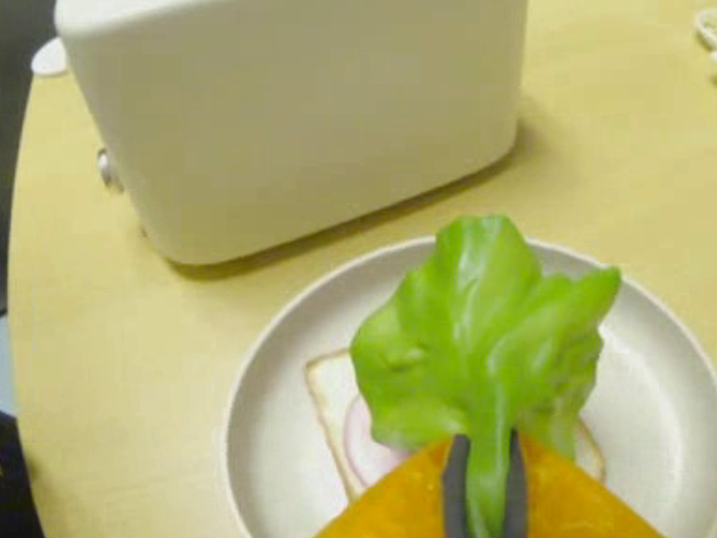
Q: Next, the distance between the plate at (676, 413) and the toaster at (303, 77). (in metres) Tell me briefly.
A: Looks like 0.225 m.
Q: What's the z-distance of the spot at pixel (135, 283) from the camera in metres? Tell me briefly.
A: I'd estimate 0.327 m.
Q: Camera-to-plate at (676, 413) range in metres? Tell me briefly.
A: Around 0.228 m.
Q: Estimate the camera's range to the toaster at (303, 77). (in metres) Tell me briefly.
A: That's 0.240 m.
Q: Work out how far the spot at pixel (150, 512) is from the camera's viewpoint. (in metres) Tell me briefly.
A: Somewhere near 0.246 m.
